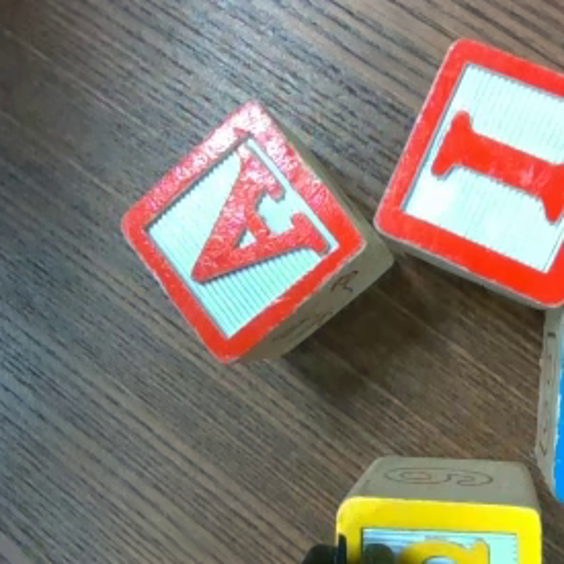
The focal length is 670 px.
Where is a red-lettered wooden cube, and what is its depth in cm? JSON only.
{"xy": [251, 240], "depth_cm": 10.1}
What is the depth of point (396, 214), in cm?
9.6
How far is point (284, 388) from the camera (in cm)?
13.2
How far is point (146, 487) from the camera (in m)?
0.139
